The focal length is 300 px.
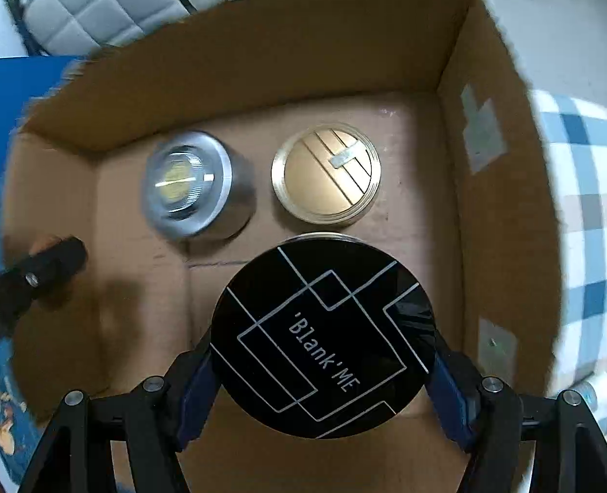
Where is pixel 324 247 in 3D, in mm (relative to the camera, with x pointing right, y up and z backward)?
(6, 0, -82)

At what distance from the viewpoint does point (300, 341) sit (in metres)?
0.086

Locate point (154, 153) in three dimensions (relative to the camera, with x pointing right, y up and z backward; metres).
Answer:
(-0.097, 0.059, -0.172)

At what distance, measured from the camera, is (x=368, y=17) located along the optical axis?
0.361ft

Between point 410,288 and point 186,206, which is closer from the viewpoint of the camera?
point 410,288

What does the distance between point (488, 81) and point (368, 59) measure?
70mm

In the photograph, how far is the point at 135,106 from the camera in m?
0.166

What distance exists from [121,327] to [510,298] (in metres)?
0.280

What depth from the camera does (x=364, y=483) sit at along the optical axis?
124mm

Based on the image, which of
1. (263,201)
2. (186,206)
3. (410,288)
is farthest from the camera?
(263,201)

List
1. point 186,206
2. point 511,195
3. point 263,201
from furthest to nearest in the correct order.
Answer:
1. point 263,201
2. point 186,206
3. point 511,195

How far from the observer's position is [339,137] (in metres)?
0.171

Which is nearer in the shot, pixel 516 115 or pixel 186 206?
pixel 516 115

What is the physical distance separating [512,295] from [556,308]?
3.4cm

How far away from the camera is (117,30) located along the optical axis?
1.573 feet

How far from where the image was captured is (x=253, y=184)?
0.668 feet

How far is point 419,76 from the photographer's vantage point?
0.531ft

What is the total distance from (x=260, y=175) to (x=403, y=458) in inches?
8.16

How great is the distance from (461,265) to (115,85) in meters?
0.247

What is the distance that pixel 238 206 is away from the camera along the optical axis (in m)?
0.183

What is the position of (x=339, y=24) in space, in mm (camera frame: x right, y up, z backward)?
(16, 107, -116)

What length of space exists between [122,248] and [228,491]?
199 millimetres

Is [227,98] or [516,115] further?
[227,98]
